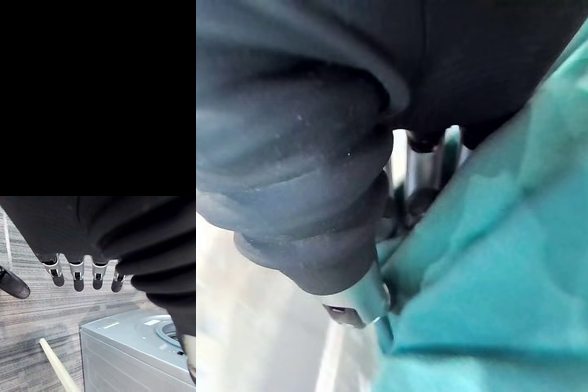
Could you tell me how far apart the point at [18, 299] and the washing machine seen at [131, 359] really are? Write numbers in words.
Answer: Nineteen inches.
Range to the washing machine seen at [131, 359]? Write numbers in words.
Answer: Fourteen inches.
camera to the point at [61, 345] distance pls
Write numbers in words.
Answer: Twenty-three inches.
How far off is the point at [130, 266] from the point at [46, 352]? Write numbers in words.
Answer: Nineteen inches.
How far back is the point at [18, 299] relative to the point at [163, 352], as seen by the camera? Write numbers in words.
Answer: Eight inches.
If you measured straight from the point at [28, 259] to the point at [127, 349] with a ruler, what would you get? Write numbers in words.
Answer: Twenty inches.
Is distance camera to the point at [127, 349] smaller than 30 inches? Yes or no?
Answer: Yes.
